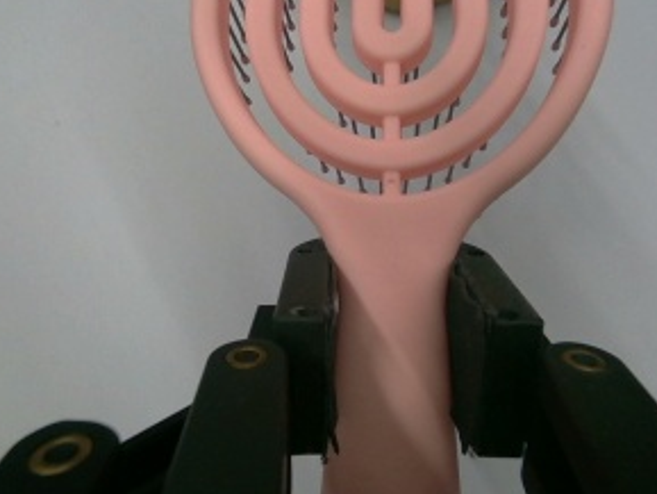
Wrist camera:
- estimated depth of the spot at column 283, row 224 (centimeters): 19
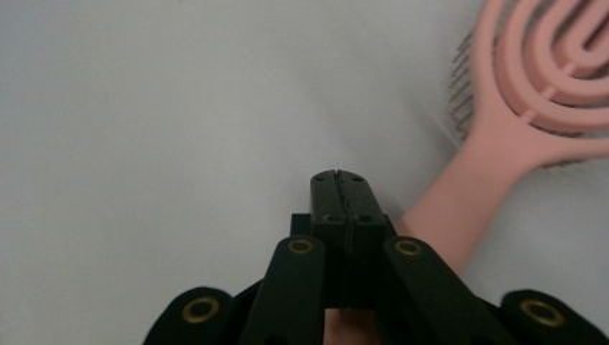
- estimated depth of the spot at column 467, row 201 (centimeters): 10
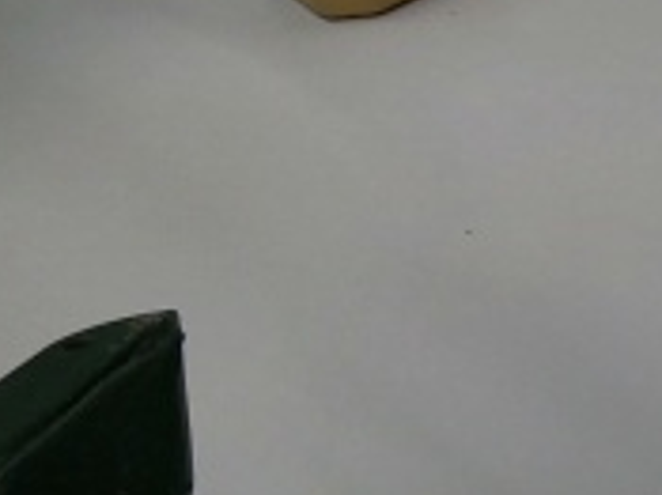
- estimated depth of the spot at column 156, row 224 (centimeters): 26
